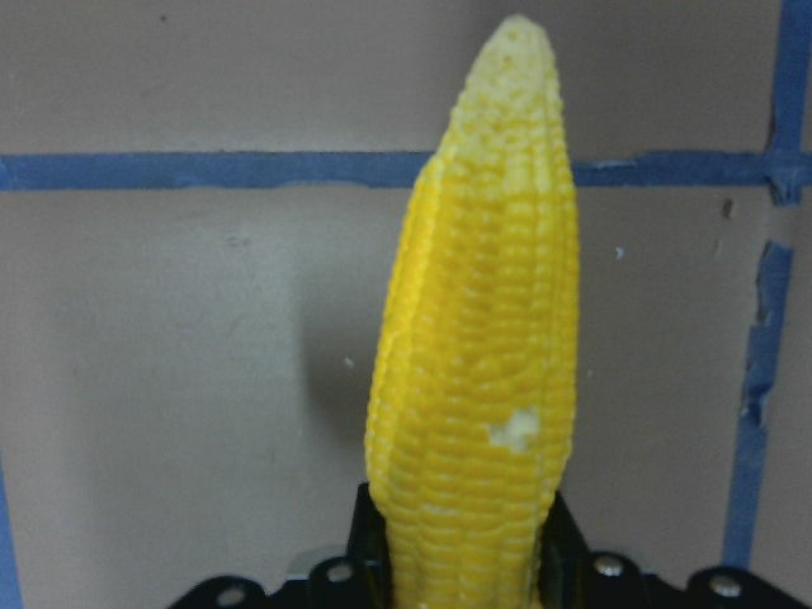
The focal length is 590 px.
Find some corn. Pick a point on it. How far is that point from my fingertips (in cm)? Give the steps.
Where the fingertips would meet: pixel (454, 517), depth ~ 16.0 cm
Corn: pixel (472, 396), depth ~ 12.3 cm
Forward = object depth - fingertip depth = 12.3 - 16.0 = -3.7 cm
Right of the fingertips ~ 0.1 cm
Down from the fingertips ~ -3.9 cm
Distance = sqrt(forward**2 + right**2 + down**2) = sqrt((-3.7)**2 + 0.1**2 + (-3.9)**2) = 5.4 cm
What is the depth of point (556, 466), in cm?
13.0
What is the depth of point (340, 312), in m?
0.181
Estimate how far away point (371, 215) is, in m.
0.175
